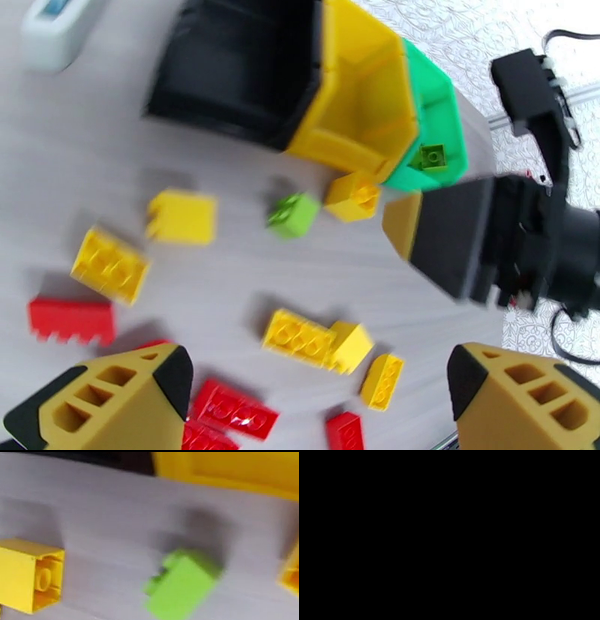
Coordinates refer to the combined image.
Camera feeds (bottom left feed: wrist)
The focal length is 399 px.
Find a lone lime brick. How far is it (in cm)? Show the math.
Position in the image: (182, 587)
Endpoints: (161, 571), (200, 604)
Size in the image = √((200 − 161)² + (604 − 571)²) = 51 px
Real size ≈ 2.3 cm
Distance from the camera = focal length × real size / size in the image = 399 × 2.3 / 51 = 18.0 cm
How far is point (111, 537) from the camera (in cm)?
21.6
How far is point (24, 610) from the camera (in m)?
0.196
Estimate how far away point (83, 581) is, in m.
0.222
